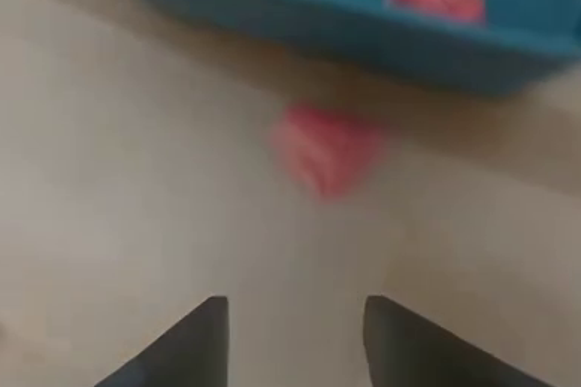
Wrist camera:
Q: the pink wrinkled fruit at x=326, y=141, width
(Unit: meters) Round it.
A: The width across the pink wrinkled fruit at x=326, y=141 works out to 0.03 meters.
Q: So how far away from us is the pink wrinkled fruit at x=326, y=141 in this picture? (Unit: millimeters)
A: The z-distance from the camera to the pink wrinkled fruit at x=326, y=141 is 148 millimeters.
